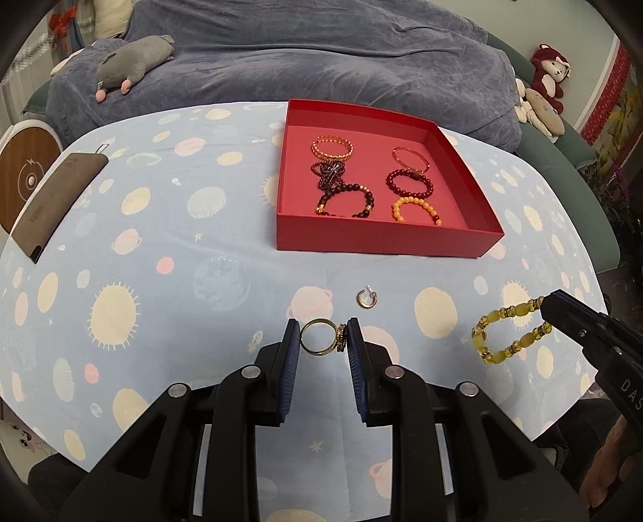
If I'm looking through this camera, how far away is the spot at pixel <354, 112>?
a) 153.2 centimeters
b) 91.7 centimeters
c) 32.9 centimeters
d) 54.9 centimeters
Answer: c)
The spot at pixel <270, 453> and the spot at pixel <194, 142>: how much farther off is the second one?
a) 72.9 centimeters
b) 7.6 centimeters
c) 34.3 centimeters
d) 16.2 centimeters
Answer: d)
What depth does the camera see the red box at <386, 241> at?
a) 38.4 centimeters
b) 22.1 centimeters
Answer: b)
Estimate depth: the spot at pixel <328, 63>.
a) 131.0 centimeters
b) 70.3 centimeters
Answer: b)
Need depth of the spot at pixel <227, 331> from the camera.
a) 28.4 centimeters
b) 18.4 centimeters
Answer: b)
